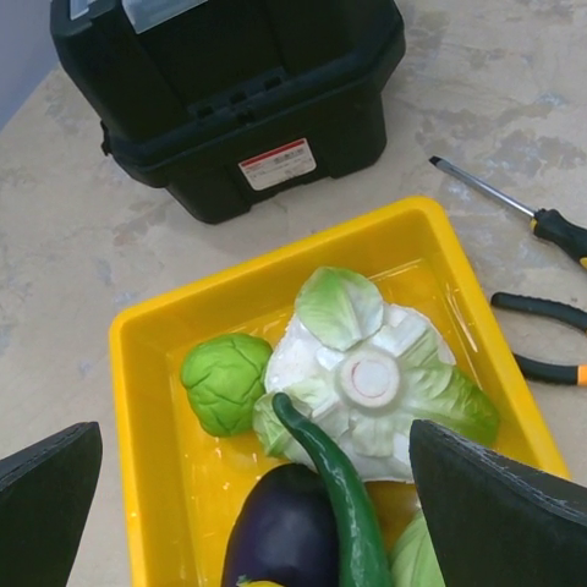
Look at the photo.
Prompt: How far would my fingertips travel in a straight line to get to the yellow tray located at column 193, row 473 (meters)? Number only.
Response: 0.260

